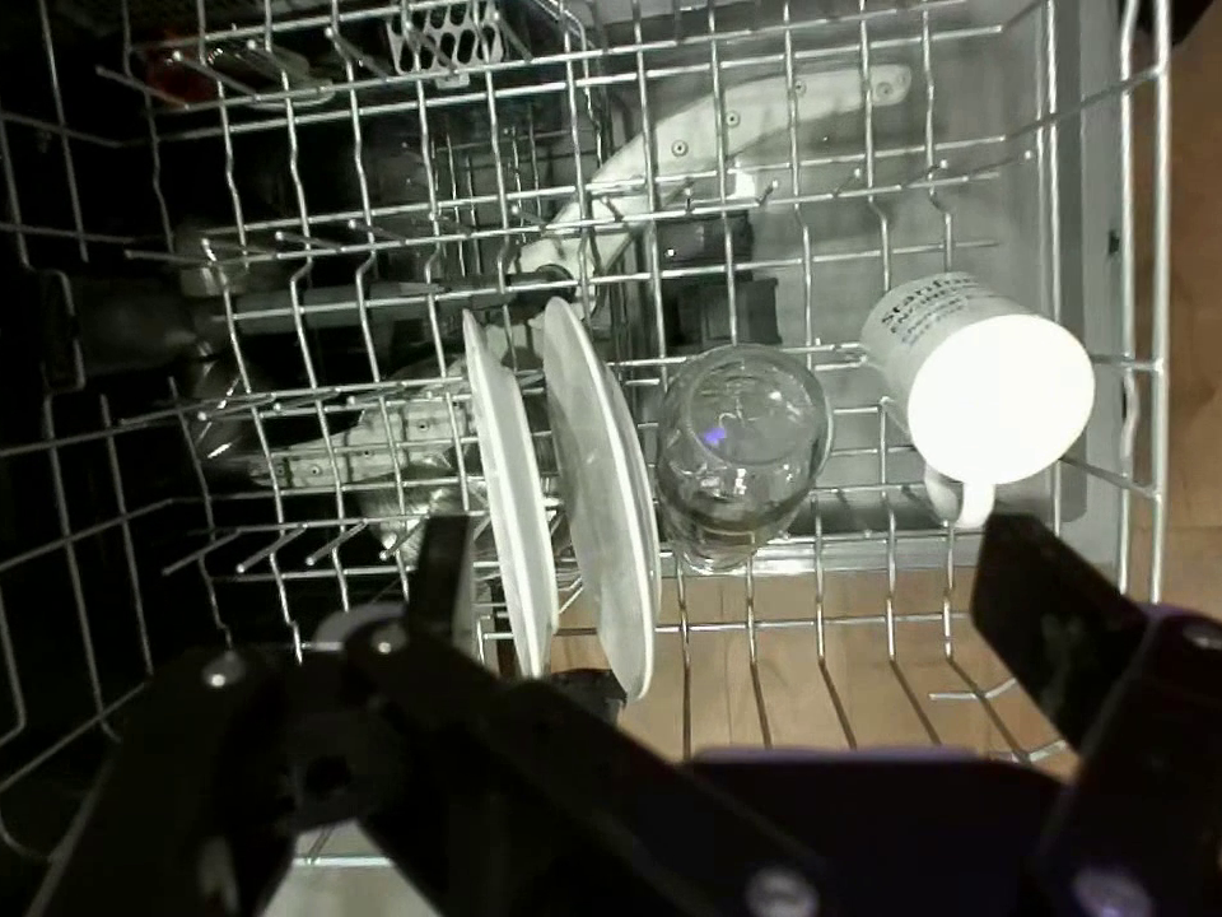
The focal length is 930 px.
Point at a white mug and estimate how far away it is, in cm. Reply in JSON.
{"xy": [990, 394], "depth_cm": 41.9}
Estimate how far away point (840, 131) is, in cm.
53.5
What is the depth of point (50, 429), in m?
0.504
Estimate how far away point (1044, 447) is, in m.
0.427
